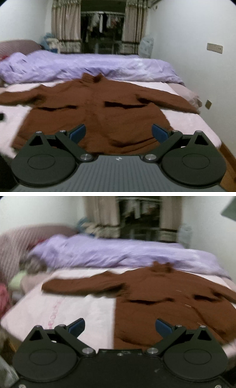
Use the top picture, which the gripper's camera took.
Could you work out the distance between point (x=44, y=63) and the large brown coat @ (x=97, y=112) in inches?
36.9 inches.
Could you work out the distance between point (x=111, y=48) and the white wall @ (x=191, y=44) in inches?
105.0 inches.
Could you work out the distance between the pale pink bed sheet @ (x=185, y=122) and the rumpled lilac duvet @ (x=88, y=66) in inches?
28.7 inches.
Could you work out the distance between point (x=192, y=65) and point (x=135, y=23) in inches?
74.4 inches.
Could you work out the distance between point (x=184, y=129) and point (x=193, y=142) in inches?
14.3 inches.
